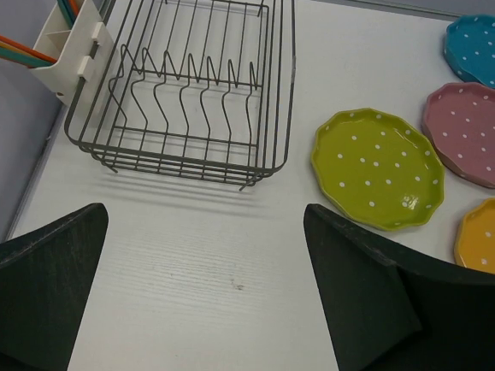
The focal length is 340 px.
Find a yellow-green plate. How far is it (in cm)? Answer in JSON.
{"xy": [378, 169], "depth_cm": 48.3}
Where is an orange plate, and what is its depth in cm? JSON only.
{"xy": [474, 244], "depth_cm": 44.0}
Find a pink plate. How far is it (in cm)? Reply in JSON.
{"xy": [459, 110], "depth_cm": 54.2}
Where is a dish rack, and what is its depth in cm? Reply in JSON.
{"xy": [191, 103], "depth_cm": 51.9}
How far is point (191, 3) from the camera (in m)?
0.620
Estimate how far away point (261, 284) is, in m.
0.411
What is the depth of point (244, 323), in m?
0.391
